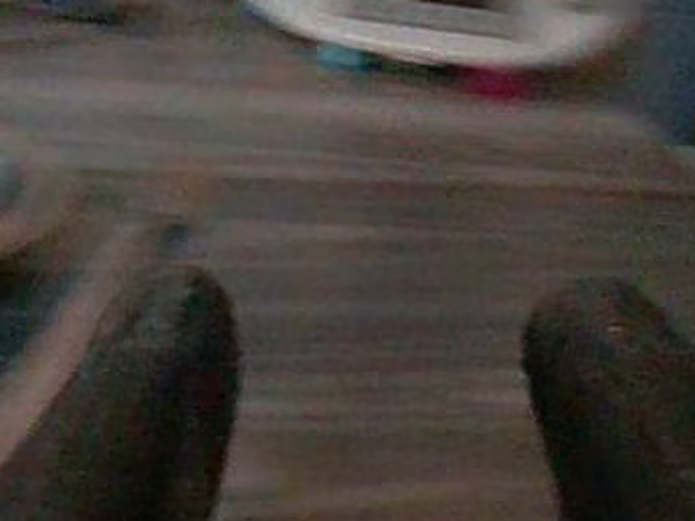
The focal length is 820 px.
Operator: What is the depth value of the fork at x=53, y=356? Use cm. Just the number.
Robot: 22.8
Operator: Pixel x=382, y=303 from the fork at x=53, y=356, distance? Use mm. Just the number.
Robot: 111
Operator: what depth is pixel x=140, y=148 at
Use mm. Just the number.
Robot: 362
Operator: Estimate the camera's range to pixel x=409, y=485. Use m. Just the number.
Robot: 0.211
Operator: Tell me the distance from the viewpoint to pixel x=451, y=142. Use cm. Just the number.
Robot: 43.5
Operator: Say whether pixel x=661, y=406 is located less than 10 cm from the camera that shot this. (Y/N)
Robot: Y
